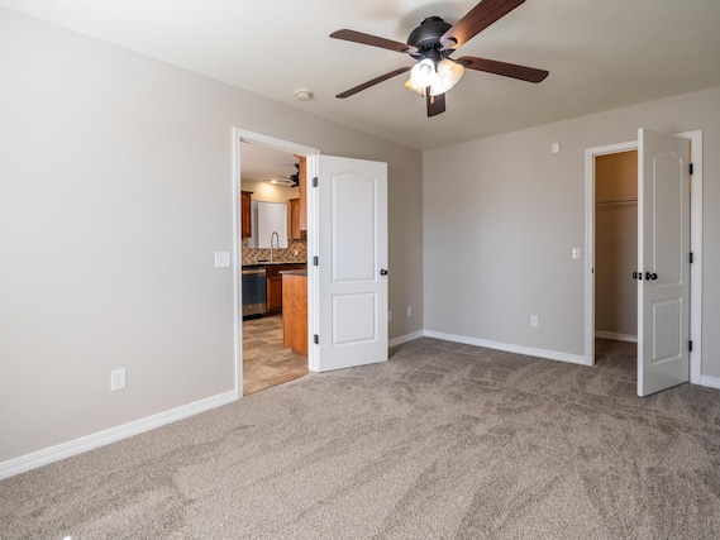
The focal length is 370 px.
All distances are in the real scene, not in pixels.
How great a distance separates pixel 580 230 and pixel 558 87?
58.0 inches

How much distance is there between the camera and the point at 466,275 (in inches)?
185

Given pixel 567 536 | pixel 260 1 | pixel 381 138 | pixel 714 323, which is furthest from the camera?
pixel 381 138

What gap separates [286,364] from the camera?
12.8ft

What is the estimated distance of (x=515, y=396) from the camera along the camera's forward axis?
300 centimetres

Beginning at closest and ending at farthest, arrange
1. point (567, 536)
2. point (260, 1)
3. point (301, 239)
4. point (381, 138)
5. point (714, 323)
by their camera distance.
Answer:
point (567, 536)
point (260, 1)
point (714, 323)
point (381, 138)
point (301, 239)

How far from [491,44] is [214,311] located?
2.68 metres

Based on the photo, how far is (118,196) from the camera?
2.35m

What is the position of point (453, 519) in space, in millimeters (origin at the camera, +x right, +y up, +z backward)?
(405, -1080, -1628)

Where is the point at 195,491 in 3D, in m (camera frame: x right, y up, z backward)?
(-0.81, -1.08, -1.82)

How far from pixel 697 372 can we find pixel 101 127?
16.1 feet

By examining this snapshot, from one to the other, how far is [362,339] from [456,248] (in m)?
1.79

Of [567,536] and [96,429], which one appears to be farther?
[96,429]

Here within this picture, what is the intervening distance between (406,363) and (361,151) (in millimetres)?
2352

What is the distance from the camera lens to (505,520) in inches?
63.9

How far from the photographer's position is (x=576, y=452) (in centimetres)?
216

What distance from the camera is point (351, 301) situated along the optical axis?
3.79 metres

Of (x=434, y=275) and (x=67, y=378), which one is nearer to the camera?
(x=67, y=378)

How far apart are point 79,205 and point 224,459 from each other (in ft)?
5.62

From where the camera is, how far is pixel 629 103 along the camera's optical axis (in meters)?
3.44

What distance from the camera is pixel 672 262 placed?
10.3ft

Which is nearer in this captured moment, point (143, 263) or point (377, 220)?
point (143, 263)

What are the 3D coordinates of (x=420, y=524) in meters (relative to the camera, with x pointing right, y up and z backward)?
(0.26, -1.08, -1.60)
